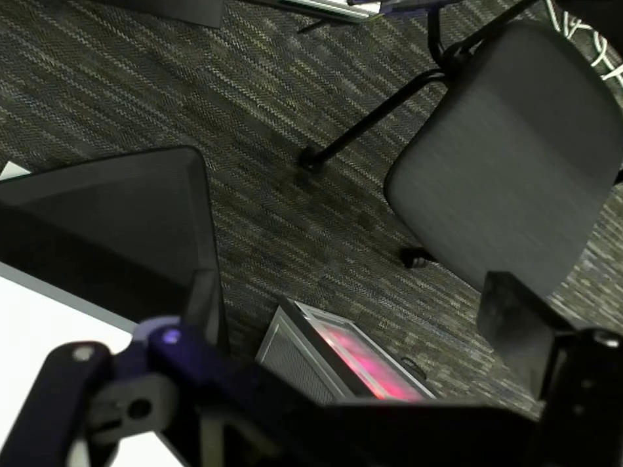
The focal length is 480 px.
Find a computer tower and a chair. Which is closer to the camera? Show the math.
Computer tower: pixel (301, 354), depth ≈ 109.4 cm
Chair: pixel (511, 158), depth ≈ 86.7 cm
Compare the depths: 86.7 < 109.4
Answer: chair
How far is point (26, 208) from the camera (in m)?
1.035
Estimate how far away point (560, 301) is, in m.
1.640
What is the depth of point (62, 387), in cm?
9.6
